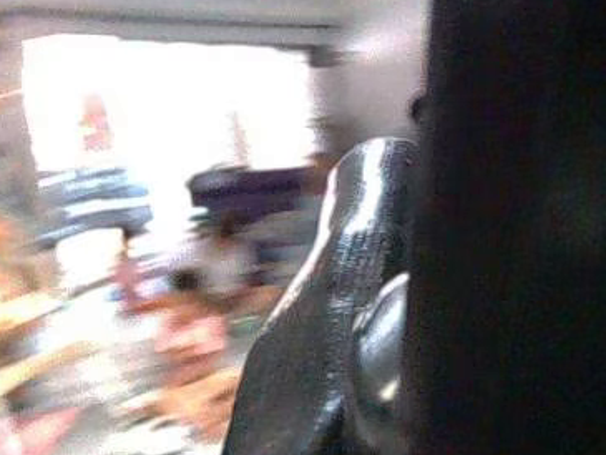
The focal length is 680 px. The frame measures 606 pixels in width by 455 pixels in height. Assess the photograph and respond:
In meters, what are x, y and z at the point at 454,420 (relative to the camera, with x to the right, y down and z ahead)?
(0.017, 0.021, 0.074)

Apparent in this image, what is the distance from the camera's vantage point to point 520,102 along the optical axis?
0.063 meters

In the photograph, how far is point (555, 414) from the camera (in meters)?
0.068

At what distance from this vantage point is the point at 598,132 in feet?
0.196

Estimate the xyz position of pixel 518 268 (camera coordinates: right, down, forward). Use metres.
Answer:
(0.022, 0.004, 0.068)

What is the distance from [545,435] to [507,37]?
0.040 m

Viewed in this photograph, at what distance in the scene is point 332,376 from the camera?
78mm

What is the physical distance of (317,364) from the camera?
7.7 centimetres

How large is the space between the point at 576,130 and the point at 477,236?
15 mm

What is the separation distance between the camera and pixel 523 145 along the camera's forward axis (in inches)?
2.53

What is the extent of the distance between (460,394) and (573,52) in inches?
1.52

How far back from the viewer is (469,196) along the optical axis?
0.068 m

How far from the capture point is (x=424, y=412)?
7.6 centimetres

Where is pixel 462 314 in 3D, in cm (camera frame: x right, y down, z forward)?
(1.7, 0.9, 7.3)

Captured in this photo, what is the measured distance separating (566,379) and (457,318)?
0.013 m

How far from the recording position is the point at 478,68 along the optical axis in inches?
2.49

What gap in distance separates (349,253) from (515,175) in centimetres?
2.1
